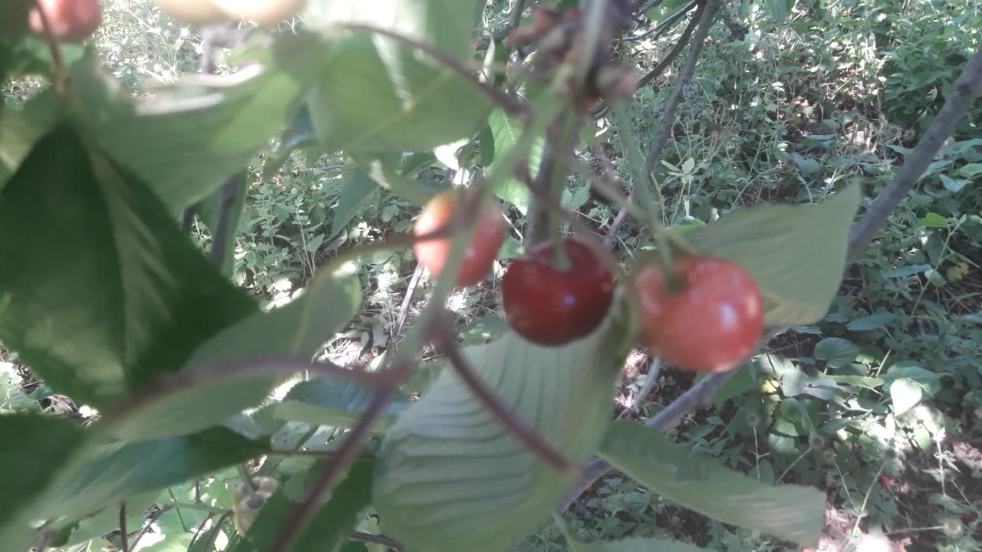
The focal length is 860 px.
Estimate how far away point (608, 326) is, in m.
0.14
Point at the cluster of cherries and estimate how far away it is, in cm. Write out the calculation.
Position in the image: (584, 290)
Opposite edges: (416, 243), (761, 331)
Apparent size = √((761 − 416)² + (331 − 243)²) = 356 px
True size ≈ 5.4 cm
Distance = focal length × true size ÷ apparent size = 860 × 5.4 ÷ 356 = 13.0 cm
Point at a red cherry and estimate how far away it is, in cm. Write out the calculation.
Position in the image: (700, 313)
Opposite edges: (639, 303), (763, 325)
Apparent size = √((763 − 639)² + (325 − 303)²) = 126 px
True size ≈ 1.8 cm
Distance = focal length × true size ÷ apparent size = 860 × 1.8 ÷ 126 = 12.3 cm
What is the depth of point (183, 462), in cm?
16.9
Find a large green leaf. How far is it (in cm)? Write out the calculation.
Position in the image: (242, 348)
Opposite edges: (121, 438), (358, 285)
Apparent size = √((358 − 121)² + (438 − 285)²) = 282 px
True size ≈ 3.9 cm
Distance = focal length × true size ÷ apparent size = 860 × 3.9 ÷ 282 = 11.9 cm
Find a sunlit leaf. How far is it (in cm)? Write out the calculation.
Position in the image: (714, 486)
Opposite edges: (604, 441), (820, 527)
Apparent size = √((820 − 604)² + (527 − 441)²) = 232 px
True size ≈ 4.3 cm
Distance = focal length × true size ÷ apparent size = 860 × 4.3 ÷ 232 = 15.9 cm
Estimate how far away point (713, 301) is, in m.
0.12
